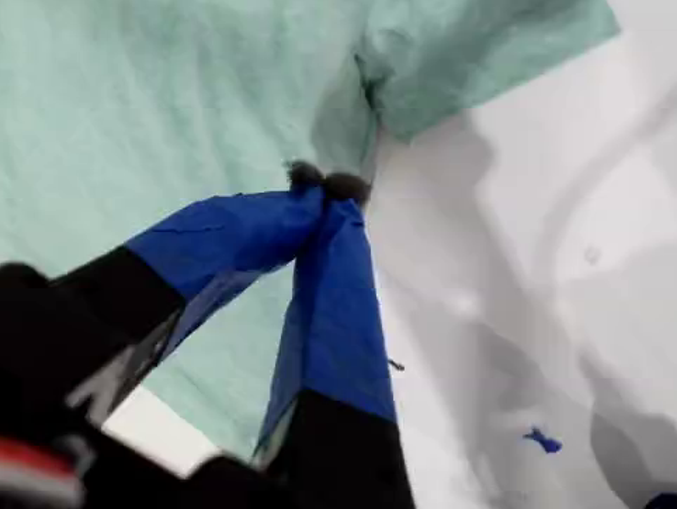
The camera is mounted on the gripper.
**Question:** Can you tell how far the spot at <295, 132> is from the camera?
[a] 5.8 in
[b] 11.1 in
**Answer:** b

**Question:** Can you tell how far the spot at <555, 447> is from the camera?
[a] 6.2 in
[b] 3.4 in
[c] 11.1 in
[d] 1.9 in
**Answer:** c

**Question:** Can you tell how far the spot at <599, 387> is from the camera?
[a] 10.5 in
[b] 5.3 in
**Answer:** a

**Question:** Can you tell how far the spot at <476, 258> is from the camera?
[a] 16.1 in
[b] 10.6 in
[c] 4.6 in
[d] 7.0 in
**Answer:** b

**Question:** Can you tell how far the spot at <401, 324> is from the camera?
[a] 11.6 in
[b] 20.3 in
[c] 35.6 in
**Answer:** a

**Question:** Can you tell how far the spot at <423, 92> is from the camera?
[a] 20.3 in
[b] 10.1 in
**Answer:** b

